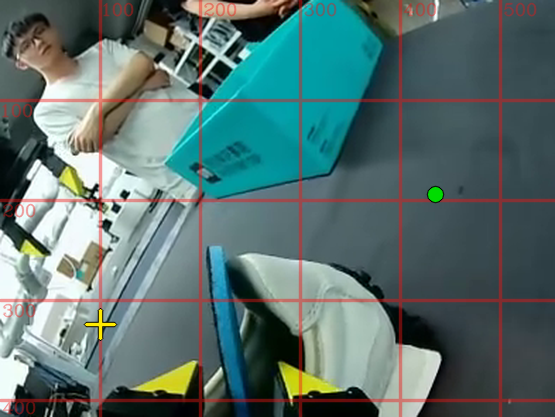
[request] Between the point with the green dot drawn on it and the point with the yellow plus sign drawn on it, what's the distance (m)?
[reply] 1.282 m.
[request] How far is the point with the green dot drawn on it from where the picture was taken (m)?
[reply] 0.212 m.
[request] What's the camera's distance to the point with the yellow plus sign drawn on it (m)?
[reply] 1.020 m.
